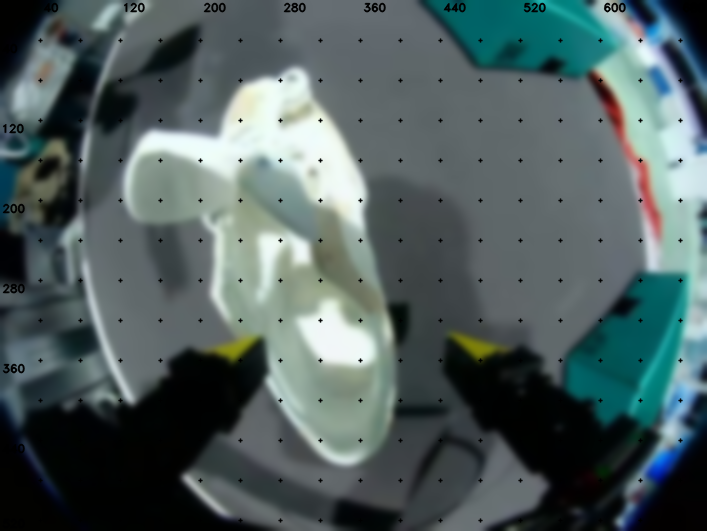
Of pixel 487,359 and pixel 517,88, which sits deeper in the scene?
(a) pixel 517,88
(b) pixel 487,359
a
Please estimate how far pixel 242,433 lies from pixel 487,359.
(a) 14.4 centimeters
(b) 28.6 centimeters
b
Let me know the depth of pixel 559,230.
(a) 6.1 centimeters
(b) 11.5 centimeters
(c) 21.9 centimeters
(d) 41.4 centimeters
c
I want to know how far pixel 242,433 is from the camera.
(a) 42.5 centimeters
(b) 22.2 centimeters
b
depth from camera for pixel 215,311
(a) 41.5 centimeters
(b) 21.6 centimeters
b
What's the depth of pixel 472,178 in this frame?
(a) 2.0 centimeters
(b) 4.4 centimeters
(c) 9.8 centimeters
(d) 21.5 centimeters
d
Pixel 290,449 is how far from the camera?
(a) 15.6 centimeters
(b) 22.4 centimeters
b
